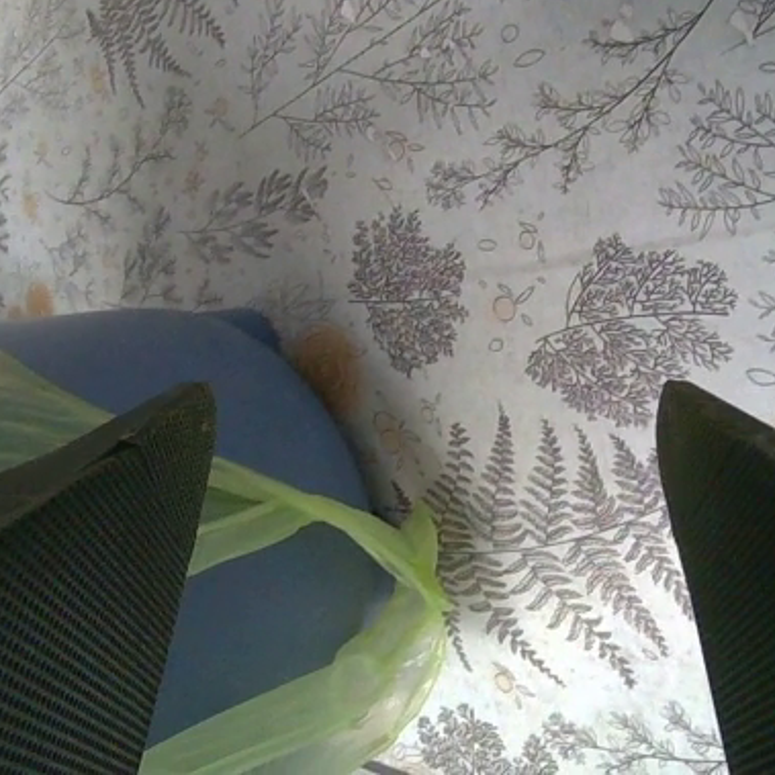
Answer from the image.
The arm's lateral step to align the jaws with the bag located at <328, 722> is 3.2 cm to the left.
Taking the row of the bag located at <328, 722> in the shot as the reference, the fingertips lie above it.
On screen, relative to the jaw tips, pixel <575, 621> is lower.
